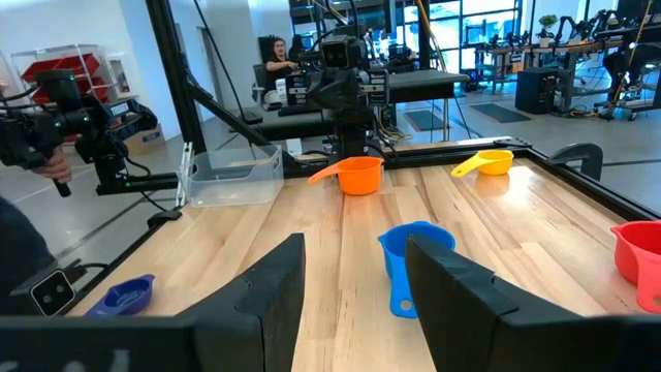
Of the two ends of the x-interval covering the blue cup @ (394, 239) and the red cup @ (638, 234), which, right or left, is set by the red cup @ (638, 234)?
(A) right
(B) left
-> A
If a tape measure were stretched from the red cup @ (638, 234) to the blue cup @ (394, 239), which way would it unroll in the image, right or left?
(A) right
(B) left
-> B
